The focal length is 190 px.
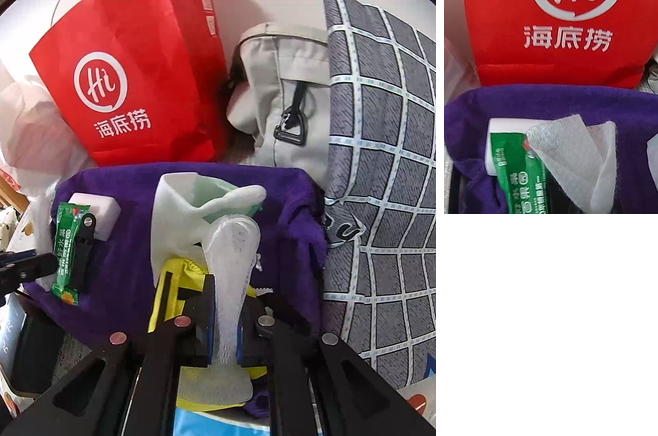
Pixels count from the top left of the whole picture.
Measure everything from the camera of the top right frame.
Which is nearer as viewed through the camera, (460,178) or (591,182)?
(591,182)

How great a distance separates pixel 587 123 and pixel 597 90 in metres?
0.043

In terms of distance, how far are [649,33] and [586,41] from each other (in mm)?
76

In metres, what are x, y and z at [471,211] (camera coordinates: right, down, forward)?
(-0.079, 0.087, 0.145)

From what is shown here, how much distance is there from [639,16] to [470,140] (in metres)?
0.220

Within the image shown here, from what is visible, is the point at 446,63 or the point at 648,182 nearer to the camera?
the point at 648,182

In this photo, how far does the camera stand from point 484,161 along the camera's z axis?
0.550 feet

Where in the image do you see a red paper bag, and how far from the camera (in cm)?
[580, 14], 18.2 cm

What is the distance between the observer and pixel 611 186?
101 millimetres

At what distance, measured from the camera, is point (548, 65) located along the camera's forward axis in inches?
9.14

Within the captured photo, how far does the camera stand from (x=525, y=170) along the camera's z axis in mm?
151

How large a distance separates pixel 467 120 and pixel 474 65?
3.83 inches

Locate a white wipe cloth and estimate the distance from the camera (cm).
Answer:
(580, 160), 11.0 cm

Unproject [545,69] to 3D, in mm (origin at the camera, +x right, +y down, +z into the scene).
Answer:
(-9, -48, 236)

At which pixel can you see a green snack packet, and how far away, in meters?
(524,190), 0.143 meters

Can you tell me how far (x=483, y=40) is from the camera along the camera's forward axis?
20.4 cm

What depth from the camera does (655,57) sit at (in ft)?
0.805

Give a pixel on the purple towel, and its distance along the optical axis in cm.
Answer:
(638, 178), 18.4 cm

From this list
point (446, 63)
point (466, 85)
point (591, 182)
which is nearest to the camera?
point (591, 182)

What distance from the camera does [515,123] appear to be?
0.589 feet

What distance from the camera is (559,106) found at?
229mm
